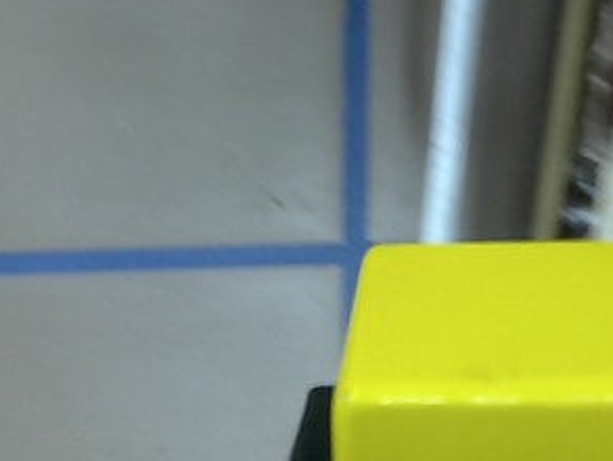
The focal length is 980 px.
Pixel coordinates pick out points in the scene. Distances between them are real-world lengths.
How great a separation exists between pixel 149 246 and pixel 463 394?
290mm

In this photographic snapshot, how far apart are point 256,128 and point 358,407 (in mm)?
265

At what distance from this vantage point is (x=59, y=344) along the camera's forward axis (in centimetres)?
41.7

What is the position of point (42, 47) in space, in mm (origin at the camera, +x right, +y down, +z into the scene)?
(-96, -67, 368)

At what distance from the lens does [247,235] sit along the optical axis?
39.6cm

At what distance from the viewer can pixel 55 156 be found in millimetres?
386

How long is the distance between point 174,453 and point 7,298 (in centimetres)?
9.6

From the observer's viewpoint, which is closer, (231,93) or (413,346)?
(413,346)

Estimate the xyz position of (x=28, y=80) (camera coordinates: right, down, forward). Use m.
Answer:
(-0.102, -0.056, 0.374)

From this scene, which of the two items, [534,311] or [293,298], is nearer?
[534,311]

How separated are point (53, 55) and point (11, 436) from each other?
0.17 metres

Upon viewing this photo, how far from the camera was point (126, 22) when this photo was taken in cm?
36.3

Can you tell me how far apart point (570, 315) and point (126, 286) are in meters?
0.29

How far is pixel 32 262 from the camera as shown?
403mm

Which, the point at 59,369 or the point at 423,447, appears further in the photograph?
the point at 59,369

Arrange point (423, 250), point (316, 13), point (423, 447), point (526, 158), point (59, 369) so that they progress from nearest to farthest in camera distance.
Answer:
point (423, 447), point (423, 250), point (316, 13), point (526, 158), point (59, 369)

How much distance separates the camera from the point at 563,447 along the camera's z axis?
4.73 inches

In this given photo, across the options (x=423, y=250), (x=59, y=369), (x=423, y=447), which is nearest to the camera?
(x=423, y=447)

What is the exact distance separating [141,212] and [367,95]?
0.10 meters

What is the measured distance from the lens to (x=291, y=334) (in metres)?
0.41

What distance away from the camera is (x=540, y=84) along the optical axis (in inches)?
14.71

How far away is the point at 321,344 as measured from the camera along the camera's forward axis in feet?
1.36

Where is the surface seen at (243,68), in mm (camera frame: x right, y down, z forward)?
(-23, -61, 368)
